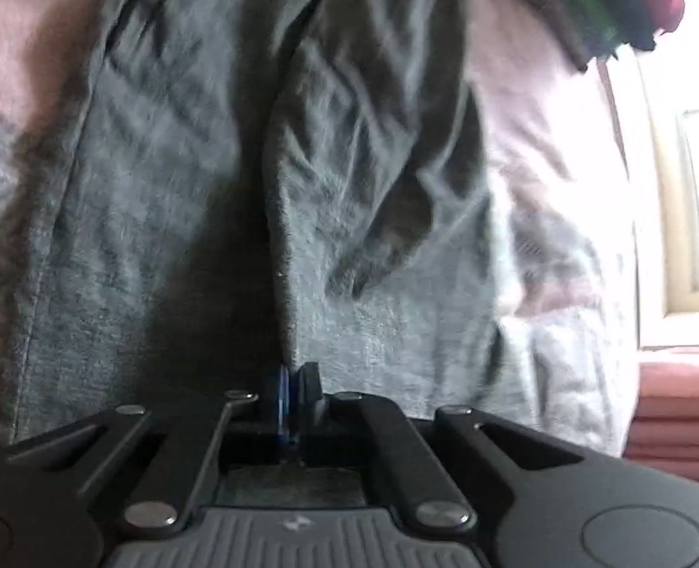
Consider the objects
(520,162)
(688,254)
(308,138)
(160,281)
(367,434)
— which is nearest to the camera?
(367,434)

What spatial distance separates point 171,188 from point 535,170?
0.38 meters

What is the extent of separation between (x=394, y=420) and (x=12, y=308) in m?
0.12

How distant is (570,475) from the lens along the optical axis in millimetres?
70

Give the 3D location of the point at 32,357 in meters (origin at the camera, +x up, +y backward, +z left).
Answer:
(-0.023, -0.128, 0.095)

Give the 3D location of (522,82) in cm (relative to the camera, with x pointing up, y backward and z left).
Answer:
(20.7, -47.4, -18.7)

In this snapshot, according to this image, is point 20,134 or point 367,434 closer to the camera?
point 367,434

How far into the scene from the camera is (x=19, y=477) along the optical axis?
0.06 metres

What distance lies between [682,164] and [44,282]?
2293 mm

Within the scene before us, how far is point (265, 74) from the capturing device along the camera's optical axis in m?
0.23

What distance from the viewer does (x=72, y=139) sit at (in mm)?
145

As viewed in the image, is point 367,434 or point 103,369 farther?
point 103,369

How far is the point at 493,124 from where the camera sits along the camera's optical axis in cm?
41.3

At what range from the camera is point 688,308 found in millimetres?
1759

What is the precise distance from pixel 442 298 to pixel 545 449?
222 millimetres

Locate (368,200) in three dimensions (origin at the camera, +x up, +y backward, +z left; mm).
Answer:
(44, -261, -10)

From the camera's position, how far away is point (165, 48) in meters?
0.18

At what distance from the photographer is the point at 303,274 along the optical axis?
21.2cm

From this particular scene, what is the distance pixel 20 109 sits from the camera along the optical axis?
132mm

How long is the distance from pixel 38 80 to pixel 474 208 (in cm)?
26.5

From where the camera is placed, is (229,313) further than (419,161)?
No

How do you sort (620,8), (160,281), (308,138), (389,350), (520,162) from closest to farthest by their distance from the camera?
(160,281), (308,138), (389,350), (520,162), (620,8)

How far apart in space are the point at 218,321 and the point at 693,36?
245.6cm
